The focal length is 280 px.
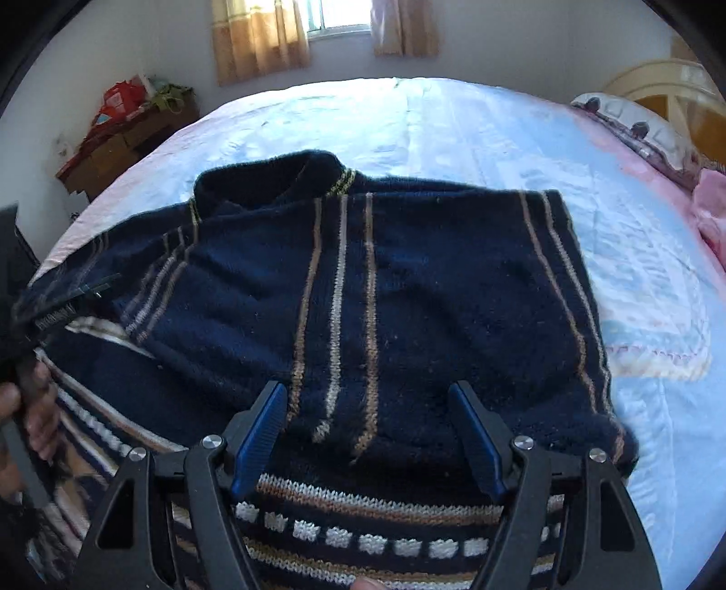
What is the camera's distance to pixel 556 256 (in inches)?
5.55

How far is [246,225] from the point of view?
185mm

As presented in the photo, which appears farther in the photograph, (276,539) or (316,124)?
(316,124)

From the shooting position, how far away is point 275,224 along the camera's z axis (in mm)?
180

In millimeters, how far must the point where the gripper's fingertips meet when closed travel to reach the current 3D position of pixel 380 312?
37

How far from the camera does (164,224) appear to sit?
8.44 inches

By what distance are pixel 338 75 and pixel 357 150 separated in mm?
1764

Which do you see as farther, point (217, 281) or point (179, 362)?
point (217, 281)

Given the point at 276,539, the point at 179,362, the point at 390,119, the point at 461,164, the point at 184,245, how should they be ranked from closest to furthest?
the point at 276,539 < the point at 179,362 < the point at 184,245 < the point at 461,164 < the point at 390,119

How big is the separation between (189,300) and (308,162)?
131 millimetres

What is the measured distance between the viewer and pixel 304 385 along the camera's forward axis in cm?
11.6

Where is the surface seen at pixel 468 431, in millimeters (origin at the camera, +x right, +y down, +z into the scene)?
(36, 41, 84)

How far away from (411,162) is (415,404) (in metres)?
0.24

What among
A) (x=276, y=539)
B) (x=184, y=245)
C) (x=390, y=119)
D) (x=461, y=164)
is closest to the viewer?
(x=276, y=539)

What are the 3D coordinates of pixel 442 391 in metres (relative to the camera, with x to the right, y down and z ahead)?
(0.032, 0.033, 0.108)

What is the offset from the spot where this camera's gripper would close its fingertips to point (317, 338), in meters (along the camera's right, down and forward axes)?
(-0.023, -0.024, 0.002)

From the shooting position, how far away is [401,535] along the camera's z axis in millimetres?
77

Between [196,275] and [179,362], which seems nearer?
[179,362]

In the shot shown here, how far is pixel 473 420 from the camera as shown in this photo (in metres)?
0.08

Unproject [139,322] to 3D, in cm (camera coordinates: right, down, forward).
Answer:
(-15.9, 0.8, 14.9)

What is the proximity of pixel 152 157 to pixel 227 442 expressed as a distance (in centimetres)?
83.7

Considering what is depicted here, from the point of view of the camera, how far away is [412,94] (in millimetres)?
507

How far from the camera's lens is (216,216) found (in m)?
0.20

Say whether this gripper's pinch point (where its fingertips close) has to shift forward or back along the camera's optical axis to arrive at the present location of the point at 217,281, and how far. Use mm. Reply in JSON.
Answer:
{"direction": "forward", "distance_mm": 34}

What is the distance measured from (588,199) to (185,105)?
2.51 m

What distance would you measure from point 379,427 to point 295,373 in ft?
0.15

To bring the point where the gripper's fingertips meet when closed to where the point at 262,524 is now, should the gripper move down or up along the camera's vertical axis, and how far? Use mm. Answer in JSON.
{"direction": "down", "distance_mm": 48}
